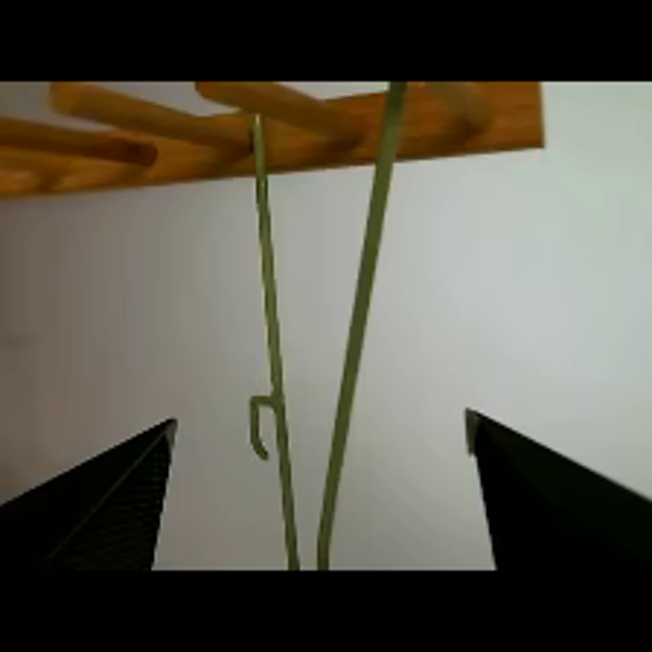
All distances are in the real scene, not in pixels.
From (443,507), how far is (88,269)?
0.170 meters

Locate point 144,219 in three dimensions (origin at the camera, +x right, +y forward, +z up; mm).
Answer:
(-63, 276, 46)

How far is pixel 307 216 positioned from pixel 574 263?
9.1cm

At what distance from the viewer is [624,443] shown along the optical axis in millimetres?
220

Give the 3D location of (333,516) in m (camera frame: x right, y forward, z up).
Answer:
(0.011, 0.258, -0.066)

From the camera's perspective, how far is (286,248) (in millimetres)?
252

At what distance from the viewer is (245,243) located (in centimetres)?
25.9

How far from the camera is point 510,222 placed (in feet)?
0.724

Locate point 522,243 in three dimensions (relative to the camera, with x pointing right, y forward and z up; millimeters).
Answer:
(68, 220, 30)

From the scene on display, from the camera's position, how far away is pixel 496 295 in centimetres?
22.4

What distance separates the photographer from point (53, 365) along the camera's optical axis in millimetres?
302

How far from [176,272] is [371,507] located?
11.6 cm

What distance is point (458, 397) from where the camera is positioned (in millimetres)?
231

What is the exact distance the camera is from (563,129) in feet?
0.697

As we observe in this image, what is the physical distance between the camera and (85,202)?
0.286 m

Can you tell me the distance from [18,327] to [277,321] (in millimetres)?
127

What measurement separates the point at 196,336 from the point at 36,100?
0.122 m
